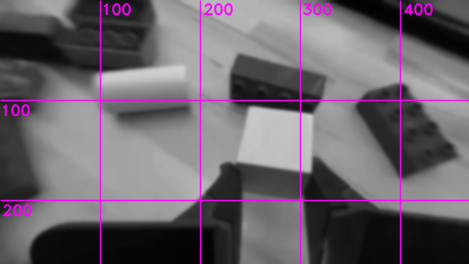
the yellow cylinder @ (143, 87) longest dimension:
64mm
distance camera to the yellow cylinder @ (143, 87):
162mm
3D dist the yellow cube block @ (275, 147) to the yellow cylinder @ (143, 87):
109mm
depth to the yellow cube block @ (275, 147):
97mm
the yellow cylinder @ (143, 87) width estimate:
30mm
